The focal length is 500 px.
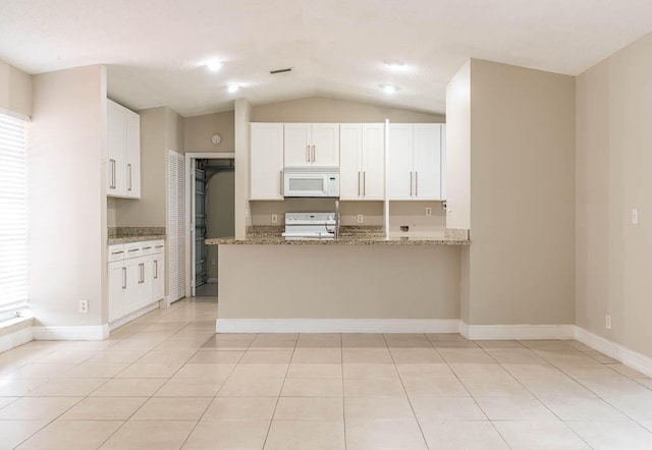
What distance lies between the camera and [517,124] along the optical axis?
4.38 metres

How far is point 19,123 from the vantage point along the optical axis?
436 centimetres

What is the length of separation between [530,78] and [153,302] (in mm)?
4740

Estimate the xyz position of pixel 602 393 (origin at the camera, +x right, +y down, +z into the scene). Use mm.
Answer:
(1695, 1033, 3033)

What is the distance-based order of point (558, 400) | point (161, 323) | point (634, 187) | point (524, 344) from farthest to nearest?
point (161, 323), point (524, 344), point (634, 187), point (558, 400)

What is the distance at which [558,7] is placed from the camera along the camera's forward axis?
10.4 feet

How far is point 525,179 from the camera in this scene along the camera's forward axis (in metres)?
4.38

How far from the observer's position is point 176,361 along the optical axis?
3.77 m

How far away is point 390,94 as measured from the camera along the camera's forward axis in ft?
20.1

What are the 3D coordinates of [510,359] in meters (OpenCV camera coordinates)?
(1.41, 1.03, 3.77)

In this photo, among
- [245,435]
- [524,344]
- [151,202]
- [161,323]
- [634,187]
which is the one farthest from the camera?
[151,202]

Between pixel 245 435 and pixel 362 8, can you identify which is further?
pixel 362 8

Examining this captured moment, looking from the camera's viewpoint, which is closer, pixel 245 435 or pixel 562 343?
pixel 245 435

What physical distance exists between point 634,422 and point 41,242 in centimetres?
463

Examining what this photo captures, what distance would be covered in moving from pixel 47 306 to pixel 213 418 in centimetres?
263

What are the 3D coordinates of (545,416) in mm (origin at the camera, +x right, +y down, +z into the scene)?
(1187, 1038, 2676)

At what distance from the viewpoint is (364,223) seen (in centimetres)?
688

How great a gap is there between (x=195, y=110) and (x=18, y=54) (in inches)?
109

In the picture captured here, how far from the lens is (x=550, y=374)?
11.2 feet

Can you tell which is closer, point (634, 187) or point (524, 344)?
point (634, 187)

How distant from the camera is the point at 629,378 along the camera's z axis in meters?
3.32

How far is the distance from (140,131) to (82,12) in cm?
286

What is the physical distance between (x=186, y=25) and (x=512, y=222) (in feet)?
10.4
